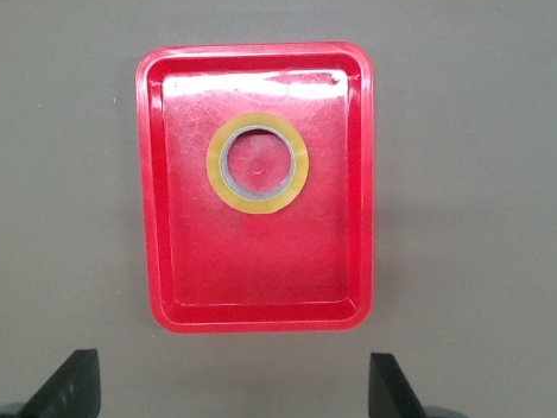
The distance between the lens and the tray @ (242, 266) is 0.57 m.
Between the surface at (442, 399) and the tape @ (296, 176), the one that comes first in depth is the tape @ (296, 176).
The picture puts the surface at (181, 221) at a depth of 0.56 m.
